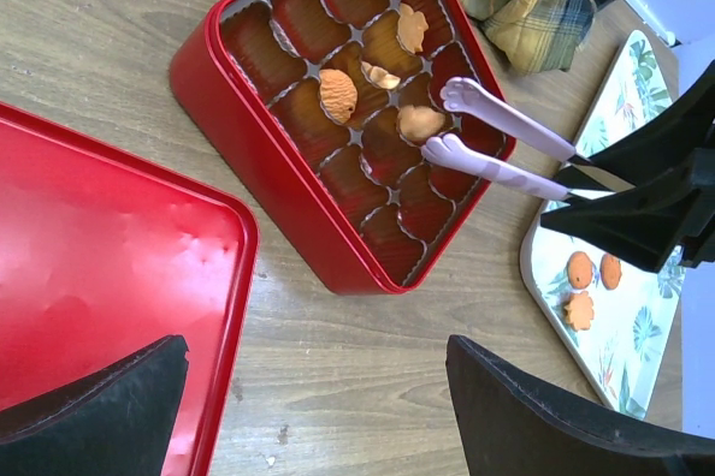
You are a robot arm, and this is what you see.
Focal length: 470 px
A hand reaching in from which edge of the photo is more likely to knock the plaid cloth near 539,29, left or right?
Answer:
right
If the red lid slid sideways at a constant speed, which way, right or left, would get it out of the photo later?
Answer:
right
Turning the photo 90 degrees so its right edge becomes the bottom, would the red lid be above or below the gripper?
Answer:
above
